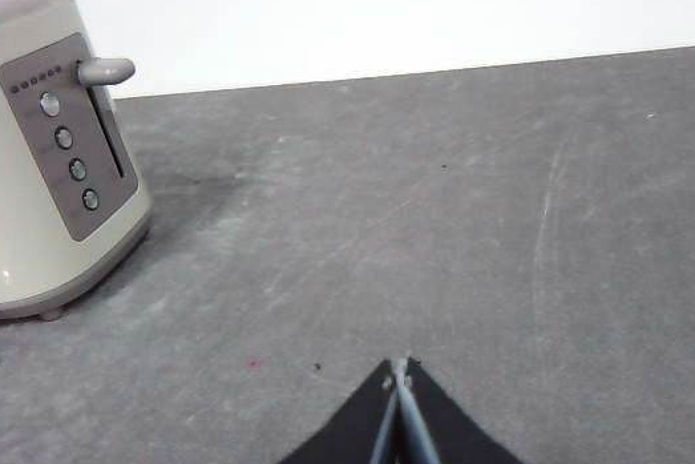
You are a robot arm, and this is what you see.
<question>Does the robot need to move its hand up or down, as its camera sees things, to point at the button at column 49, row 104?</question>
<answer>Up</answer>
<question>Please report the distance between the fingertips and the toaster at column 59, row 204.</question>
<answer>About 31.7cm</answer>
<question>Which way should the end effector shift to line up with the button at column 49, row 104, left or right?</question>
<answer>Left</answer>
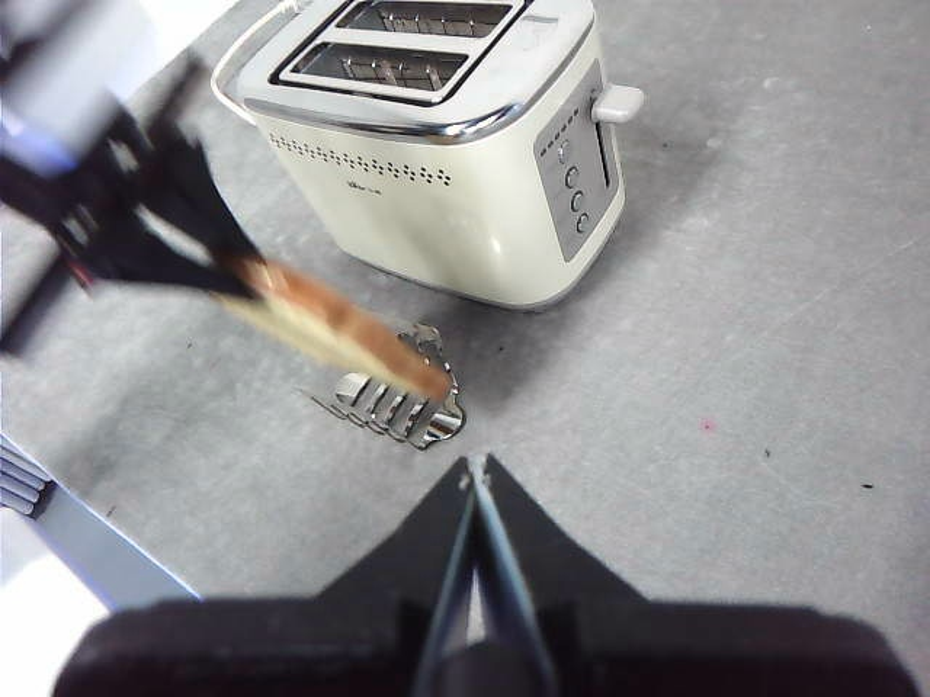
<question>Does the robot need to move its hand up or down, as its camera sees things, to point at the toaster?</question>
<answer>Up</answer>
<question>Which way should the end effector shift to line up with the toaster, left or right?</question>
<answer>Left</answer>
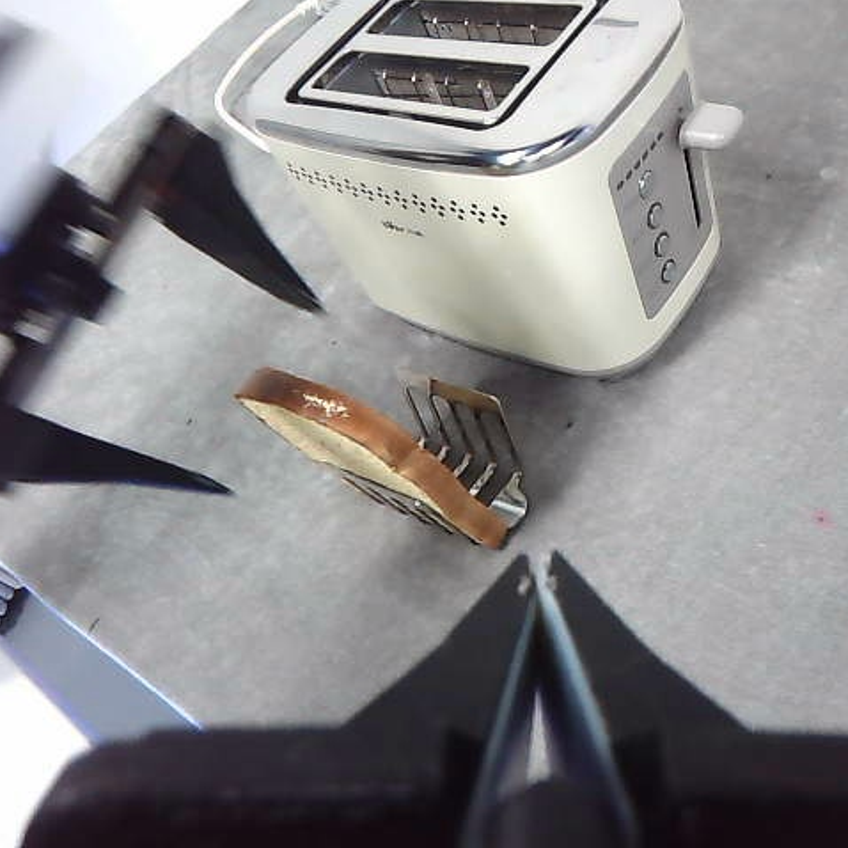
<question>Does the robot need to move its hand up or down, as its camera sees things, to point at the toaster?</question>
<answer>Up</answer>
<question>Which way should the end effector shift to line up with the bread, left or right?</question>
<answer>Left</answer>
